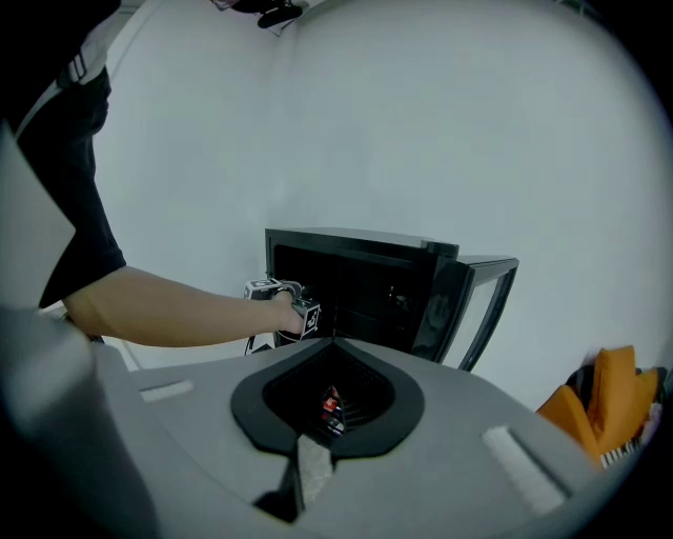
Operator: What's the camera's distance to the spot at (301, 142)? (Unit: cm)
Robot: 68.5 cm.
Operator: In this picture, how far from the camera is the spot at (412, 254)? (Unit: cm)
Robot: 22.0 cm, roughly.
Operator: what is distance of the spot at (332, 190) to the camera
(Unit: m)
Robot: Maybe 0.674 m.
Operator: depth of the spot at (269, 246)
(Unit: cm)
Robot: 35.9 cm or so.
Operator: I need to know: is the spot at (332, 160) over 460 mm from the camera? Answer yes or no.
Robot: Yes.
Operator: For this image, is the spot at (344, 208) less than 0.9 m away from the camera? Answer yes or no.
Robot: Yes.
